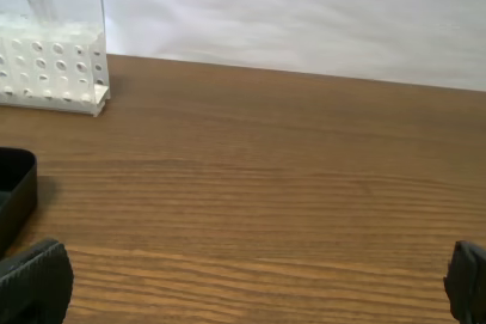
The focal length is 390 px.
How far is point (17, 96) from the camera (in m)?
0.446
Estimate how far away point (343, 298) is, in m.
0.289
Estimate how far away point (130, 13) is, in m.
0.582
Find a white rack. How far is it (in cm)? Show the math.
Position in the image: (8, 61)
Edges: (9, 104), (16, 17)
Size in the image = √((16 - 9)² + (104 - 17)²) = 87 px
Actual size ≈ 9.8 cm
Depth = focal length × actual size / size in the image = 390 × 9.8 / 87 = 43.9 cm
